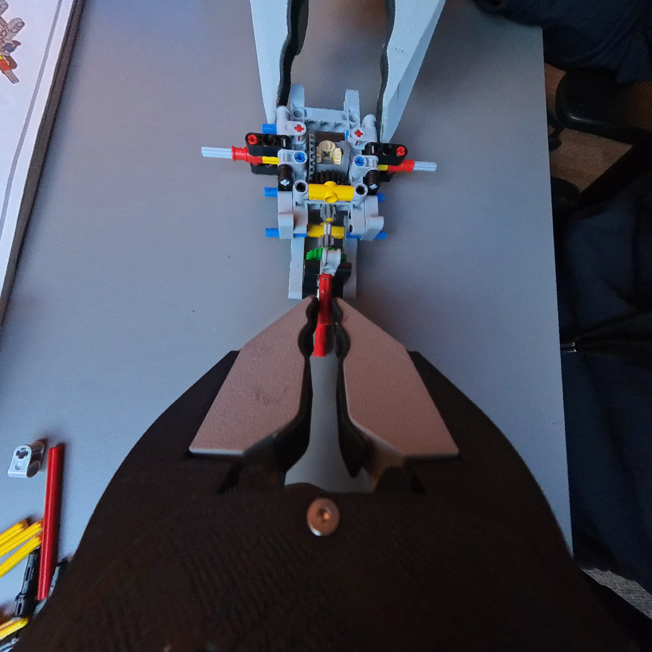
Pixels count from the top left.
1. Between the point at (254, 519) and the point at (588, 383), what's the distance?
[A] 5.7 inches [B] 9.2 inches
B
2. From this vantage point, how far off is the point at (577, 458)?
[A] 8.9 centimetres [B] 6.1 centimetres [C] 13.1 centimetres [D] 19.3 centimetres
D
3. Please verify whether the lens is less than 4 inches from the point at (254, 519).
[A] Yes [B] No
A
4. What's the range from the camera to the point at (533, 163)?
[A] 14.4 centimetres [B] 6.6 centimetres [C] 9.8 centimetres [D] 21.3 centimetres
D
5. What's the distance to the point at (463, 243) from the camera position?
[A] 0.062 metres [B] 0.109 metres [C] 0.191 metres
C
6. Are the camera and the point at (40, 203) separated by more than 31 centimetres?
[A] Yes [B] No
B
